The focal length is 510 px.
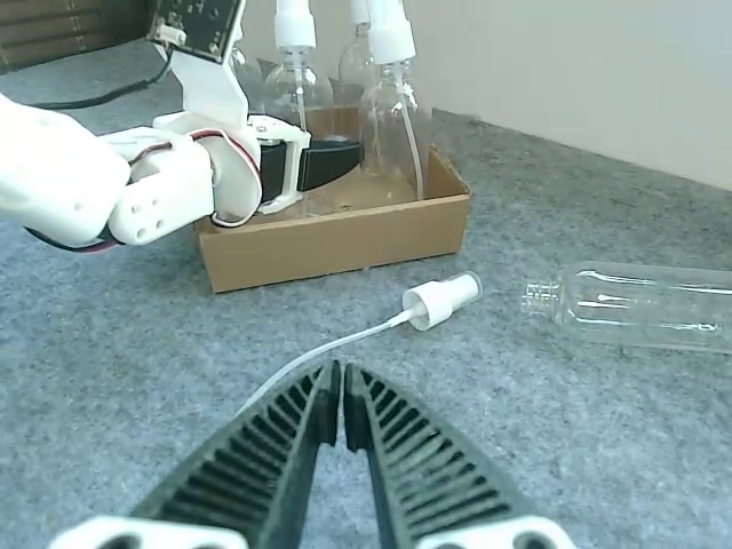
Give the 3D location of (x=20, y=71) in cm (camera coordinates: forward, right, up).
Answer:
(55.0, -38.6, 21.9)

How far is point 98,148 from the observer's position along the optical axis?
19.7cm

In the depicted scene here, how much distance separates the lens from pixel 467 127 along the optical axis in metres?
0.458

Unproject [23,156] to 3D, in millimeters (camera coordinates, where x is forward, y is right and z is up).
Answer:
(172, -119, 40)

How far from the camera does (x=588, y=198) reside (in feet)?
1.204

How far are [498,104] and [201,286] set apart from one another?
30.2cm

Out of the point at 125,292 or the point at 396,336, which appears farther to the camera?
the point at 125,292

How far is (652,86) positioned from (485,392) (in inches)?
10.92

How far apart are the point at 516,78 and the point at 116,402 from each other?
37.6cm

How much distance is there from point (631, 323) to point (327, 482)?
0.178 m

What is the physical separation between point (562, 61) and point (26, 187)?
372mm

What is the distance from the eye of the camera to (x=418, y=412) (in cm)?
10.8

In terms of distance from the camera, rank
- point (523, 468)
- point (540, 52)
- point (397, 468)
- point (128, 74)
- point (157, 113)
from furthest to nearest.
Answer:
1. point (128, 74)
2. point (157, 113)
3. point (540, 52)
4. point (523, 468)
5. point (397, 468)

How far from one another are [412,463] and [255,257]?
0.657 ft

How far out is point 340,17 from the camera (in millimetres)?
503

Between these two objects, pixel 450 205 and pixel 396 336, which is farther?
pixel 450 205

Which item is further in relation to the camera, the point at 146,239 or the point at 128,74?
the point at 128,74

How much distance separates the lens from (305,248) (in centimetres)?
28.0

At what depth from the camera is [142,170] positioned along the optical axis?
0.225m

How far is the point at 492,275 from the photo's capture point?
0.303 meters

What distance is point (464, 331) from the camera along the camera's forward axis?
0.267 meters

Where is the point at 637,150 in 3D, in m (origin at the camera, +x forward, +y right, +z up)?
(0.403, 0.201, 0.097)

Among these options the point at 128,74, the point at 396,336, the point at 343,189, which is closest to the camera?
the point at 396,336
